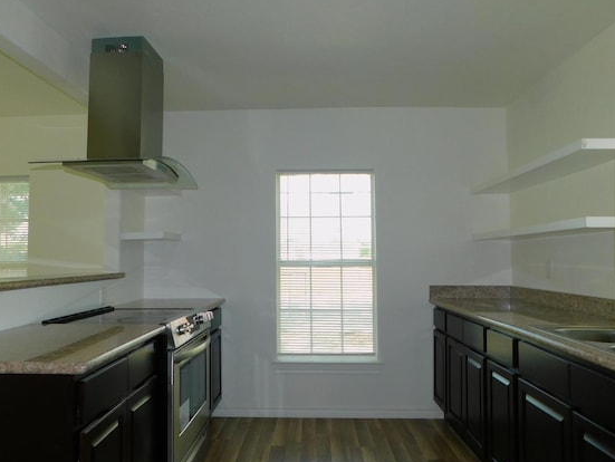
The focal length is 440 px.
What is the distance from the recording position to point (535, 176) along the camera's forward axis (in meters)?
2.97

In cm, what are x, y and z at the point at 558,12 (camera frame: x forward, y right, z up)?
(232, 131, 114)

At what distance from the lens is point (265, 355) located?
367 centimetres

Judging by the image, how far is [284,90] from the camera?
3355 millimetres

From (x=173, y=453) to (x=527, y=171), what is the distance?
8.47 ft

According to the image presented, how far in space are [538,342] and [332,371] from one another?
198 centimetres

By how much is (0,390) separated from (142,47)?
1.92 metres

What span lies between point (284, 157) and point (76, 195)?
66.6 inches

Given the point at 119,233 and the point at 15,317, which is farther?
the point at 119,233

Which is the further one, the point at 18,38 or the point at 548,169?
the point at 548,169

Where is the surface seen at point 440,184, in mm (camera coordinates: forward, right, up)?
(3754, 1120, 393)

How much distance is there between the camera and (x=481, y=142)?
3786 mm

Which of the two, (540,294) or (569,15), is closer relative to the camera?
(569,15)

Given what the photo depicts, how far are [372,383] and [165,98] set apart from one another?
284cm

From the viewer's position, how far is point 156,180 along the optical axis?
2.91 m

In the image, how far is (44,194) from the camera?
3.55 m

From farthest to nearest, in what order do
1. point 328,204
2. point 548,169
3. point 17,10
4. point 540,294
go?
point 328,204, point 540,294, point 548,169, point 17,10

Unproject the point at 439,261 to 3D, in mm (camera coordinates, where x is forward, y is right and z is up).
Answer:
(3716, 1097, -255)

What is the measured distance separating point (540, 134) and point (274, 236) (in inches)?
85.3

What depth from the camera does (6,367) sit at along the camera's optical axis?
4.76ft

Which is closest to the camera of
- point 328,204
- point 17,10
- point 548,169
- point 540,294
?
point 17,10

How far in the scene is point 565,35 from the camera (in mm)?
2563

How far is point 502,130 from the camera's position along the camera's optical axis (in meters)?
3.79
